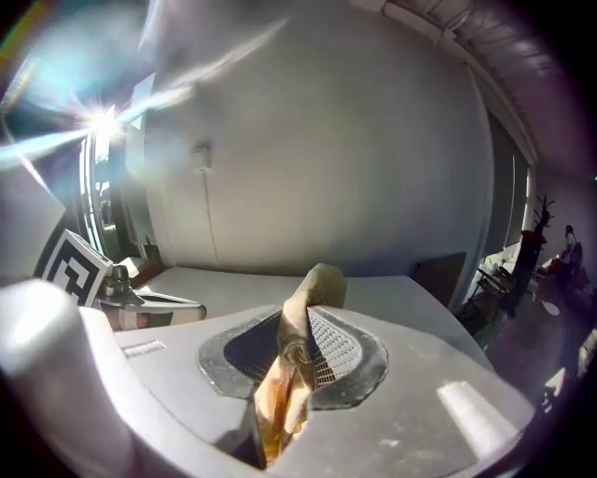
- Is the camera closer to the surface at 254,203 than to the grey table at 395,290? Format: JSON
- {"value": false}
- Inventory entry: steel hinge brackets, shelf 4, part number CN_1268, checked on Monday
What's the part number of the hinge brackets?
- CN_1268
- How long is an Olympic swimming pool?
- 50 metres
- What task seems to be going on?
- It seems to involve handling a crumpled tan item on a table, but the exact task isn't clear.
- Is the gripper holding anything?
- It's not clear from this view whether the gripper is holding anything.
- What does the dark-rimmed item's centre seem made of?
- It seems to be made of a mesh or perforated material.
